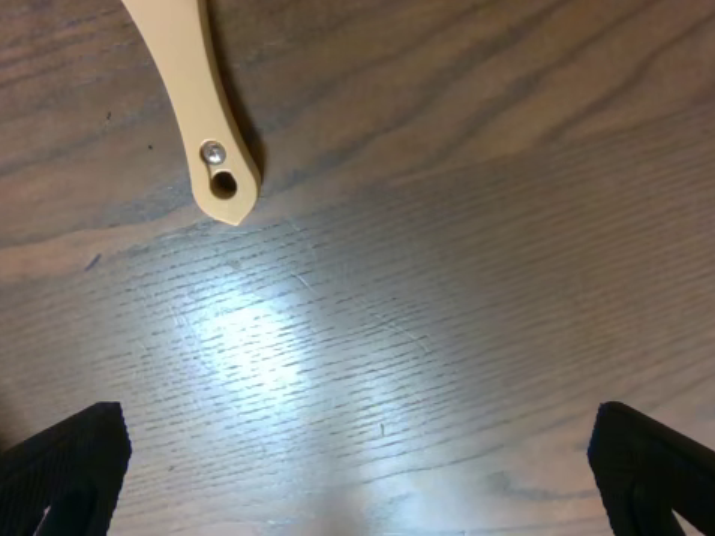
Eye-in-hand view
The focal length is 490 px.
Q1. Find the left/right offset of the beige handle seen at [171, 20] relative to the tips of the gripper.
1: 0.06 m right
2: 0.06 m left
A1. 2: 0.06 m left

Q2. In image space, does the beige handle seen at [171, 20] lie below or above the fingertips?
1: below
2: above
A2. 2: above

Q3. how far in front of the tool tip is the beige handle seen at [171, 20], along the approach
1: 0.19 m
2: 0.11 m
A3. 2: 0.11 m

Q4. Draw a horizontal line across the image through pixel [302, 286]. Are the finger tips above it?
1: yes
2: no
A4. 2: no

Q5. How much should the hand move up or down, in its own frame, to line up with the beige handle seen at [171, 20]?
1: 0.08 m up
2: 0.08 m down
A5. 1: 0.08 m up

